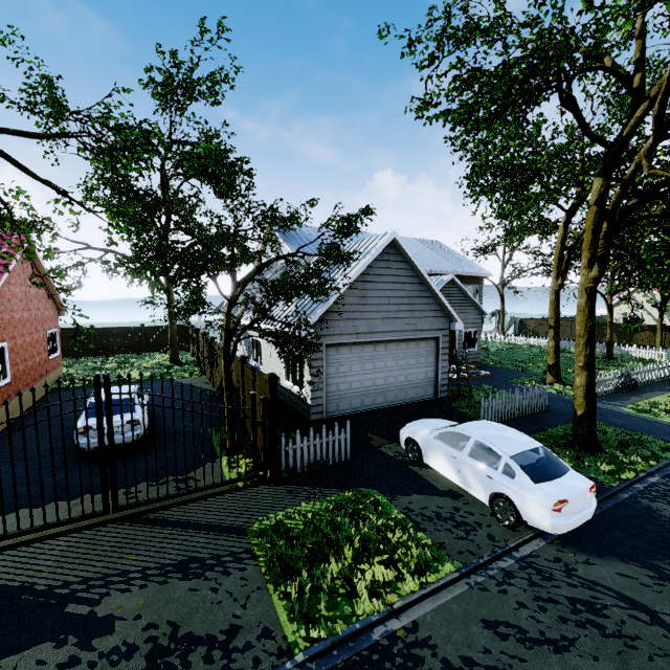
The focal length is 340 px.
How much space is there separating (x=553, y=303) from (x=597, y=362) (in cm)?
1019

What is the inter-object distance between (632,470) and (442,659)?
821cm

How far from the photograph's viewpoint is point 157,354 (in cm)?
2480

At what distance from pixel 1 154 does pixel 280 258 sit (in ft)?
19.4

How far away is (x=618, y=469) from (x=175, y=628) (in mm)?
10823

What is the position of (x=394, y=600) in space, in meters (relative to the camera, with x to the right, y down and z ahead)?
(0.89, 3.99, 5.04)

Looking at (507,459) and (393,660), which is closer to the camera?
(393,660)

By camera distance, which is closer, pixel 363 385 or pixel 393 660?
pixel 393 660

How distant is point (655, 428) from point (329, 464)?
465 inches

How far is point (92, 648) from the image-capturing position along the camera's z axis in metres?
4.32

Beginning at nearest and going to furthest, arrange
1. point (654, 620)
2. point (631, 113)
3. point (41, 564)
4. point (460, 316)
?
point (654, 620) < point (41, 564) < point (631, 113) < point (460, 316)

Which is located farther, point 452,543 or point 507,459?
point 507,459

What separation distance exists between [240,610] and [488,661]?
3.38 meters

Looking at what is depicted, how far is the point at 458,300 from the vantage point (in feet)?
67.0

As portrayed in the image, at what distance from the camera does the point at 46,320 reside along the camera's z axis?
16297mm

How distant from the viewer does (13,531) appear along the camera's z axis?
616 cm

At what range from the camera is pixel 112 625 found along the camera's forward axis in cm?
461

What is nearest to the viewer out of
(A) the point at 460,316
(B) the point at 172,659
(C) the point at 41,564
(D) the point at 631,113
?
(B) the point at 172,659

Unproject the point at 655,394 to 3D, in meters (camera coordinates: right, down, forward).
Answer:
(15.35, 2.83, 16.03)

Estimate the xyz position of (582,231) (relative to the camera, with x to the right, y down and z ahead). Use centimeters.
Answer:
(1039, -433, 1405)

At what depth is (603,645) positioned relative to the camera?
443 cm

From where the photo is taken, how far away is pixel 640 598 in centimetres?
513

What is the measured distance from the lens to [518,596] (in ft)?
17.0
